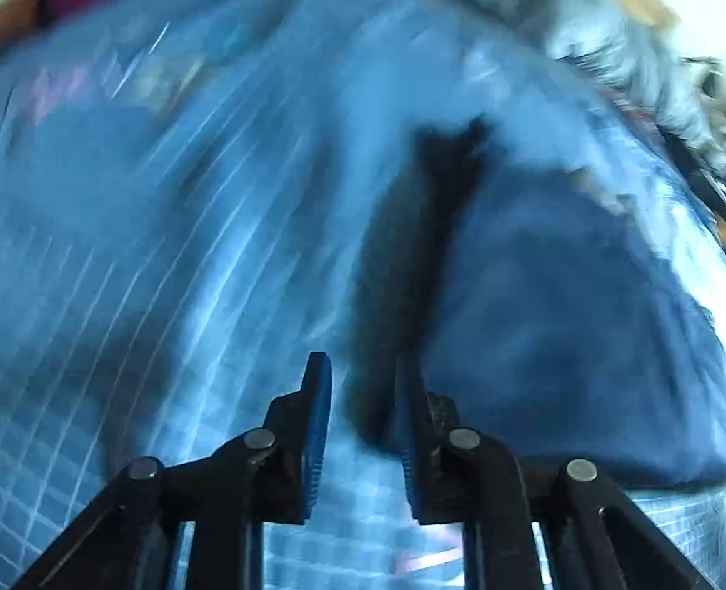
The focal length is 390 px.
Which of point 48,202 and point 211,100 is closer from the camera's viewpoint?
point 48,202

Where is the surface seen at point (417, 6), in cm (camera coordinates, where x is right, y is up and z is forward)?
(8.7, 45.7, 47.7)

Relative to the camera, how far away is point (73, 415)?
0.308 feet

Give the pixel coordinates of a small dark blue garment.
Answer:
[576, 339]

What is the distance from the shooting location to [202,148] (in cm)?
16.9

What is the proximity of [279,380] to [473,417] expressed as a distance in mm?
80

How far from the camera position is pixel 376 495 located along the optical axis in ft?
0.411

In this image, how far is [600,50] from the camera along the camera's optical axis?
0.809 metres

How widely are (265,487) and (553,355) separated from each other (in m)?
0.166

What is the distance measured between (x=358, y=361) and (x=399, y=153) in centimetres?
14.4

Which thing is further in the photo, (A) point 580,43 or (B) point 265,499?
(A) point 580,43

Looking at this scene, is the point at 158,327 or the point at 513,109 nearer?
the point at 158,327

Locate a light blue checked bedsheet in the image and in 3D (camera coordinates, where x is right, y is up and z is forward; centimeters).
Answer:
(88, 314), at (-9.9, -0.8, 11.1)

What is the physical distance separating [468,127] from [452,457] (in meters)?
0.295

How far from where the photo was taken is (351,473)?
4.96 inches

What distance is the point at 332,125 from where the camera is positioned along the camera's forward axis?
0.217 m

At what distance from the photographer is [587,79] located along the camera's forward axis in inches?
33.10

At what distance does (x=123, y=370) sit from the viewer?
0.109m

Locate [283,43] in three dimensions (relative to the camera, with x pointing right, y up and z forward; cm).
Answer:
(-6.4, 19.9, 25.2)
